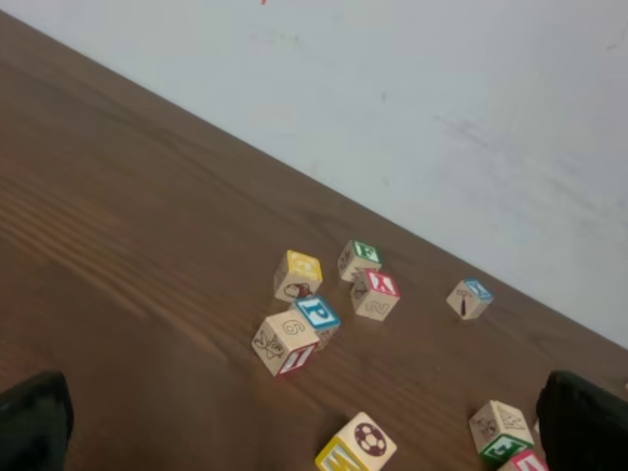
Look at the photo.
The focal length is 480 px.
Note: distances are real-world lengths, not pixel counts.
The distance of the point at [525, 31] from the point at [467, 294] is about 0.285 meters.
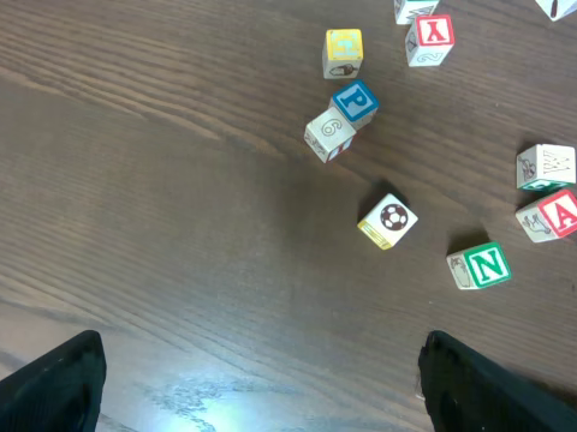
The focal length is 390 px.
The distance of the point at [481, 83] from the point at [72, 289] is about 0.405 meters.
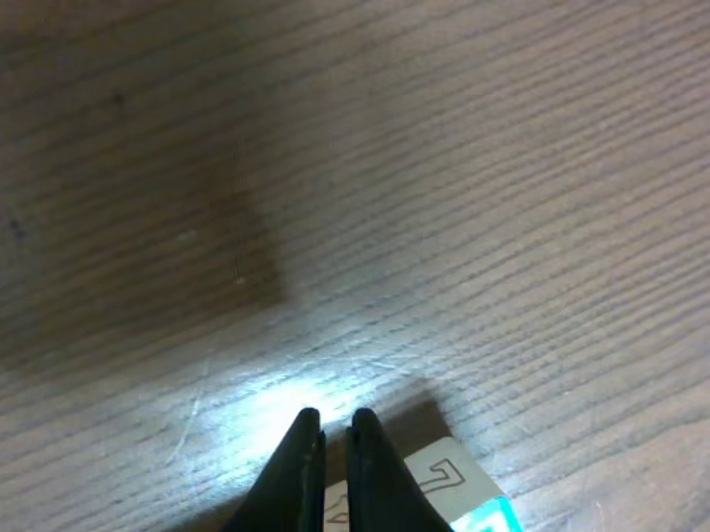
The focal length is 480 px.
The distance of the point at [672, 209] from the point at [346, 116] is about 0.104 meters.
